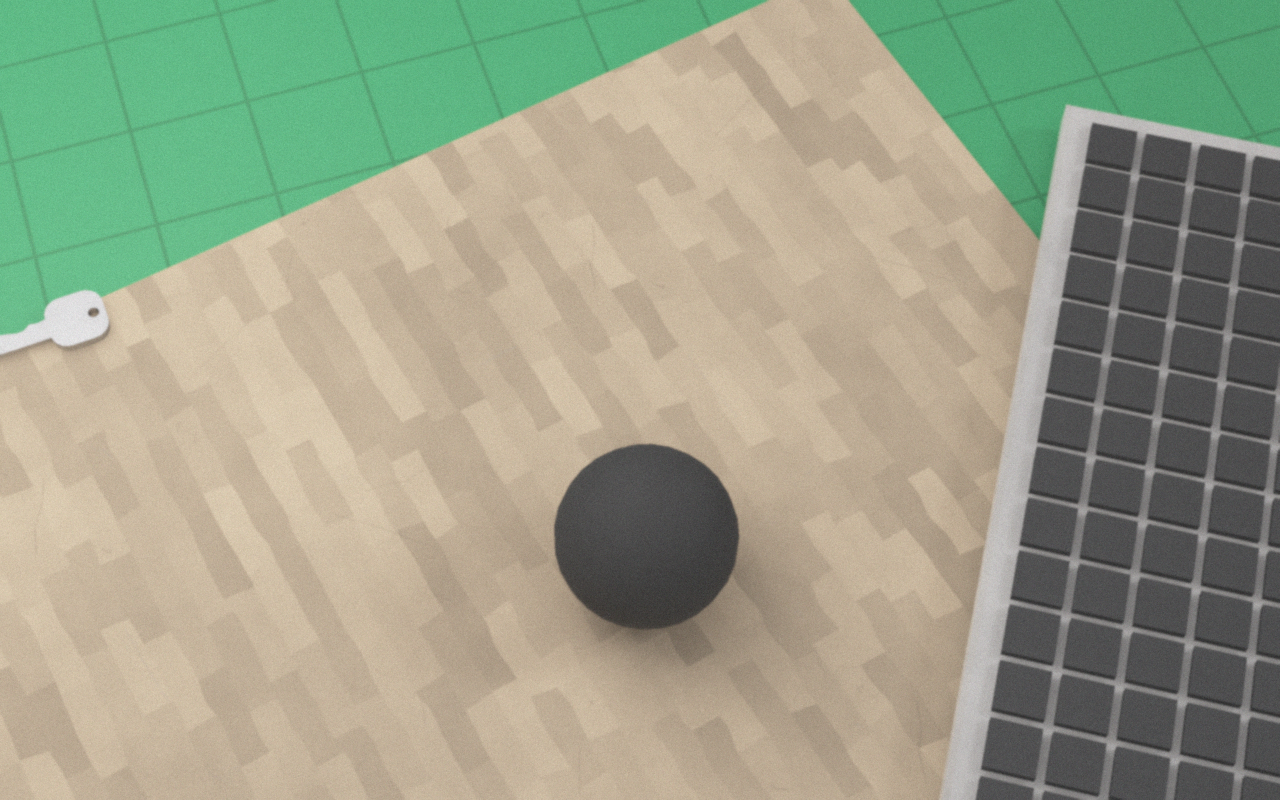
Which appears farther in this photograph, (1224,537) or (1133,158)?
(1133,158)

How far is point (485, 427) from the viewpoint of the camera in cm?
71.5

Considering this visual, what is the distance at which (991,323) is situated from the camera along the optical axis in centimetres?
73.9

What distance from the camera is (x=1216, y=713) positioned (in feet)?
2.139

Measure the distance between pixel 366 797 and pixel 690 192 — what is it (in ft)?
0.799

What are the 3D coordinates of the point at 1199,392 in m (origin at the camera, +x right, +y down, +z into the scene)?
(0.182, -0.002, 0.707)

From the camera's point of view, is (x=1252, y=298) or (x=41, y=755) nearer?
(x=41, y=755)

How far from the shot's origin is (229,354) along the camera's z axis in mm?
727

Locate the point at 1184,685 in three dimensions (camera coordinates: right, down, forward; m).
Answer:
(0.165, 0.087, 0.659)

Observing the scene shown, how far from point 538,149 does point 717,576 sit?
196mm

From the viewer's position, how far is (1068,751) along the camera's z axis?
2.116 feet

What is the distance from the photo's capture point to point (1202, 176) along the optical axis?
750mm

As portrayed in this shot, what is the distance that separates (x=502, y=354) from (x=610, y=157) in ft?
0.293

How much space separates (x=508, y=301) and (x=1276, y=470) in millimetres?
258

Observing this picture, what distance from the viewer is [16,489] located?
70.1 centimetres

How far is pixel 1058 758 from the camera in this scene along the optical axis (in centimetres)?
64.4

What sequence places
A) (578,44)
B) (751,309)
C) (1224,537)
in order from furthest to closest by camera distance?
(578,44) → (751,309) → (1224,537)

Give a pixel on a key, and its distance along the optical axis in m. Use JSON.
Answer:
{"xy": [63, 325], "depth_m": 0.727}
